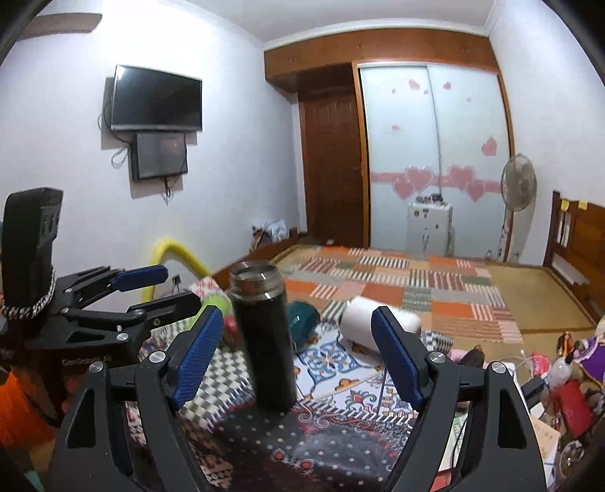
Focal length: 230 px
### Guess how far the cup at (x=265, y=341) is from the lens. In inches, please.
~9.3 in

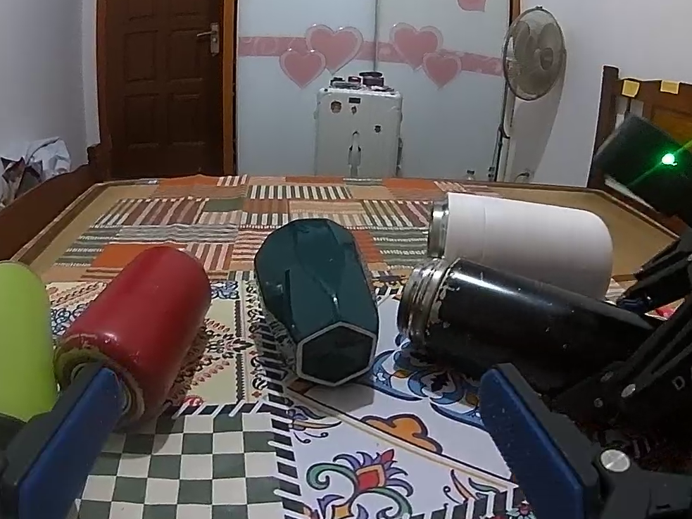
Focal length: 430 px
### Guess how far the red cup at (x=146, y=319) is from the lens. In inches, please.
~7.8 in

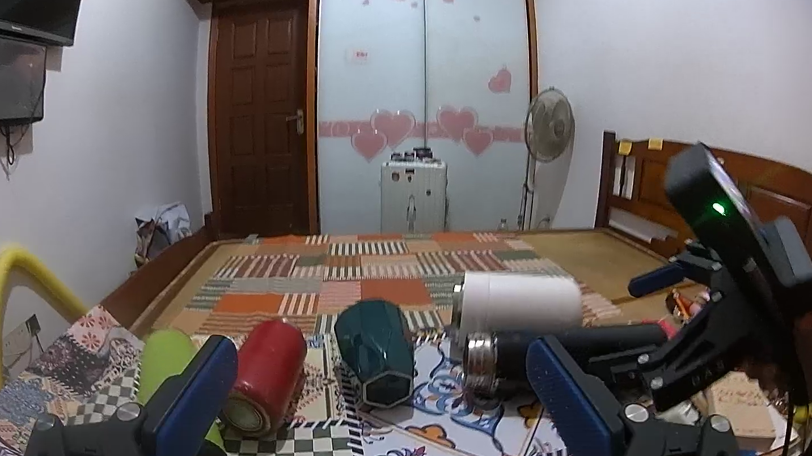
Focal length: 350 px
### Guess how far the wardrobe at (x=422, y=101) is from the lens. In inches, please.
~82.7 in

